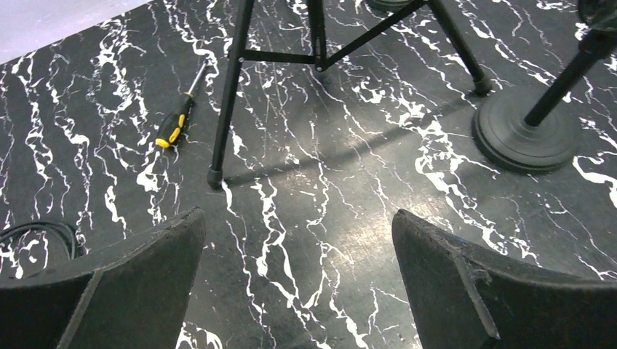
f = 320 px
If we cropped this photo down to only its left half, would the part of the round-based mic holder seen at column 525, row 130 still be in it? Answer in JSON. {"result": "no"}
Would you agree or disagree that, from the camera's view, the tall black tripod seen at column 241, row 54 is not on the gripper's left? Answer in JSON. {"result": "disagree"}
